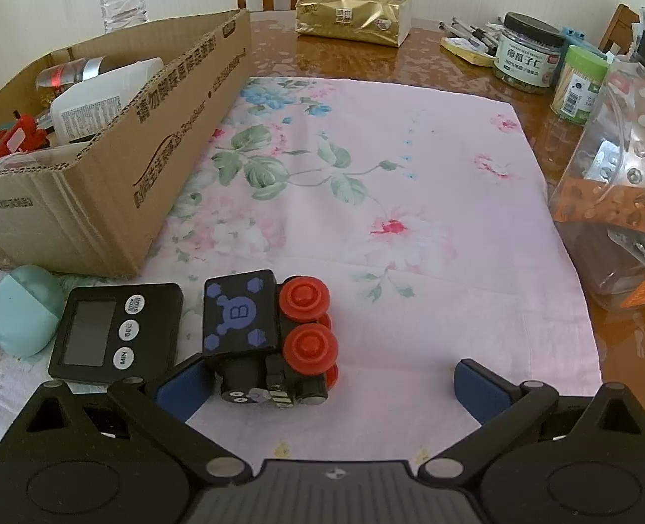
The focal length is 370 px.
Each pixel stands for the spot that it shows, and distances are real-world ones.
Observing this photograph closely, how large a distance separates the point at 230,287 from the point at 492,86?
349 millimetres

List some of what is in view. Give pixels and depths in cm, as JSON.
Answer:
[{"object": "black toy train", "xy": [268, 336], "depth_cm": 12.6}, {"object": "box", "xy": [114, 152], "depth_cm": 14.0}, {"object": "tissue pack", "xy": [353, 13], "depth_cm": 36.8}, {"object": "pale blue case", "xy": [25, 311], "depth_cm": 14.4}, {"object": "black timer", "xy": [109, 331], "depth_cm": 15.3}]

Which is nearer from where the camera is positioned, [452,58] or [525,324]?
[525,324]

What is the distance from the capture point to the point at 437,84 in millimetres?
326

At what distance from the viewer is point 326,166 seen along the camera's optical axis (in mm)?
233

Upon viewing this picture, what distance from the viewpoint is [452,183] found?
22.5 cm

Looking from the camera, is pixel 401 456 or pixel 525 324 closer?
pixel 401 456

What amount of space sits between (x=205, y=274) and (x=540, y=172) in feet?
0.79

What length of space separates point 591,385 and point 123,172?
0.802 feet

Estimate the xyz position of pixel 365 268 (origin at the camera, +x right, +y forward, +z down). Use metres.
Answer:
(0.021, 0.184, 0.003)

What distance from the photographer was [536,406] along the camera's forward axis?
2.80 inches

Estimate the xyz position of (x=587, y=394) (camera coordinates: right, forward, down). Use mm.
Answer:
(127, 136, 63)

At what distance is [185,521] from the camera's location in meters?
0.04

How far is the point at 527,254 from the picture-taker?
0.19m

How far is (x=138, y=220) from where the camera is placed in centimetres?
16.8

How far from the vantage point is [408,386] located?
0.15 metres

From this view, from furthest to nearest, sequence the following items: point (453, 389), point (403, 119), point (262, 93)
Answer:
point (262, 93) → point (403, 119) → point (453, 389)

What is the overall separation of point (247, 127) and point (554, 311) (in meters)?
0.24
